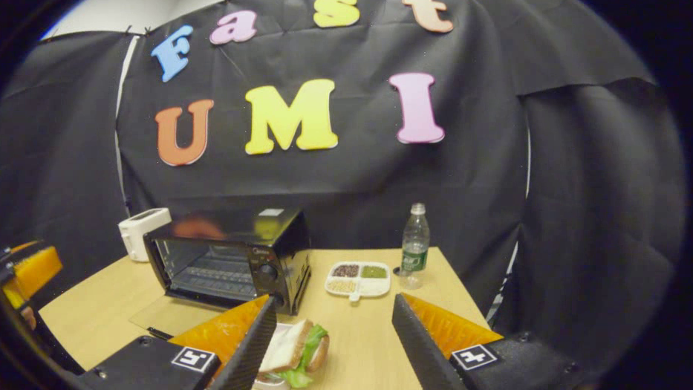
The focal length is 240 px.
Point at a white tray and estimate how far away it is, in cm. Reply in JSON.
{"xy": [367, 286], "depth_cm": 55.8}
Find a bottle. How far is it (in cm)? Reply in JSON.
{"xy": [416, 234], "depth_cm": 51.3}
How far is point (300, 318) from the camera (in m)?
0.45
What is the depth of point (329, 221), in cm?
89.5
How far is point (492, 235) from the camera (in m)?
0.80
